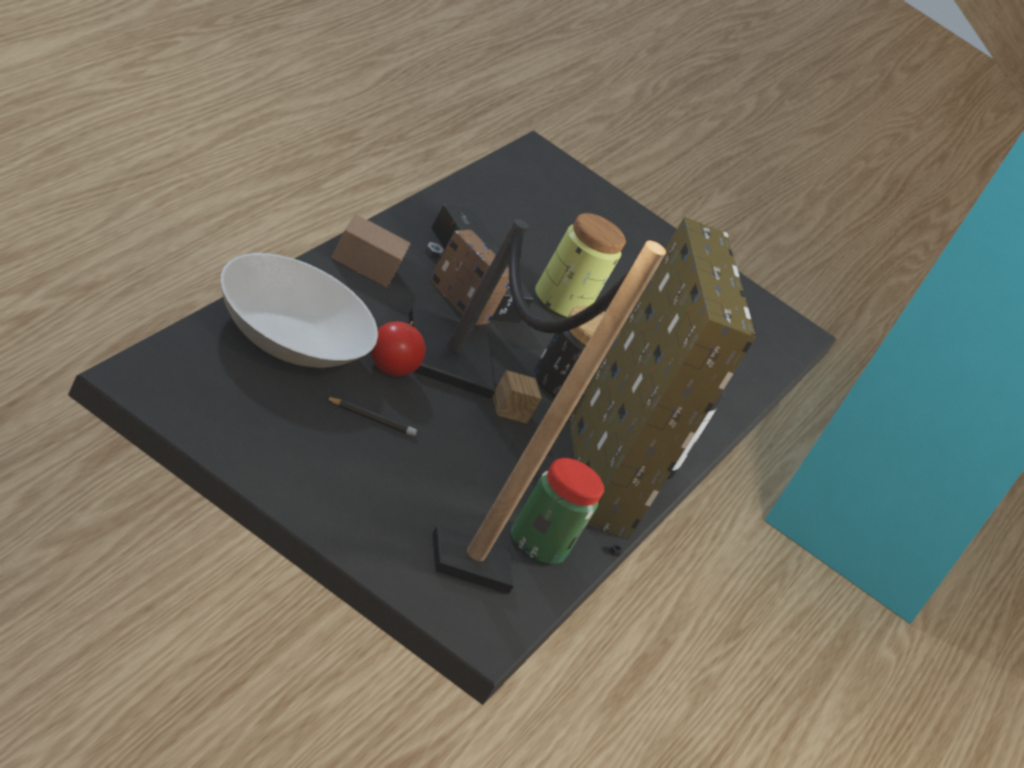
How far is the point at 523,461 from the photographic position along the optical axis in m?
2.239

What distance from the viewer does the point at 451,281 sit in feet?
8.925

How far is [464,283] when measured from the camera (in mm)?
2706

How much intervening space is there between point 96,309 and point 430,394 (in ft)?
4.077

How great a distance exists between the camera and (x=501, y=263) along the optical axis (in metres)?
2.546

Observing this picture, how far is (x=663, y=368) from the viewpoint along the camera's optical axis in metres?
2.406

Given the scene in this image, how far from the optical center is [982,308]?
3758 millimetres

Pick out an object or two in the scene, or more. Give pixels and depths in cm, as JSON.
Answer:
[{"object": "block", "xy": [516, 397], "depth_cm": 255.9}, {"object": "box", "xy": [467, 273], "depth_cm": 270.2}]

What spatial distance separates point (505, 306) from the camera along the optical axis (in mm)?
2732

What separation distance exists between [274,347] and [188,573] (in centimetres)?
89.2

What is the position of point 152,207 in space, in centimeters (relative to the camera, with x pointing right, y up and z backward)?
(-62.7, 30.8, -396.2)

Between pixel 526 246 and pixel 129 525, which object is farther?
pixel 129 525

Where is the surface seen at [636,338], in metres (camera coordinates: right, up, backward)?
(0.138, 0.050, -2.514)

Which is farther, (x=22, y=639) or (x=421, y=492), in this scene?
(x=22, y=639)

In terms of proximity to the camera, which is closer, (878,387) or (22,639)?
(22,639)

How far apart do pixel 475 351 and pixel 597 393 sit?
0.158 m

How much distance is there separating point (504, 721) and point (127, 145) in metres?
1.407

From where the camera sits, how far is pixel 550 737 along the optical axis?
329.2 cm
